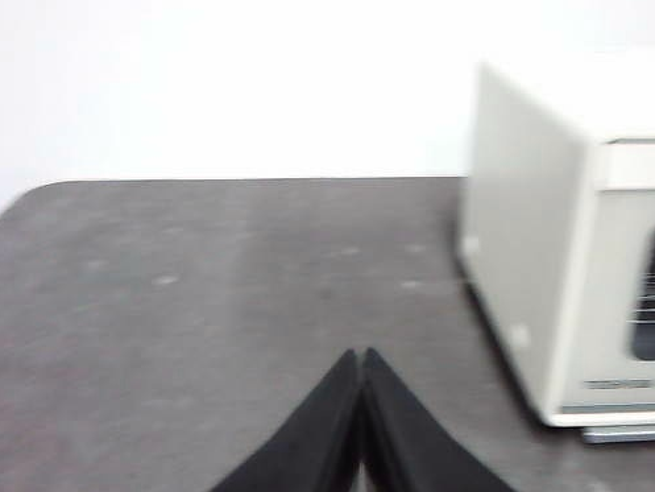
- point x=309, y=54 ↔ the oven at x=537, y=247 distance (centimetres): 44.2
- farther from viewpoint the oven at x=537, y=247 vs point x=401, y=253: point x=401, y=253
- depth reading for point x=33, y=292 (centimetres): 52.9
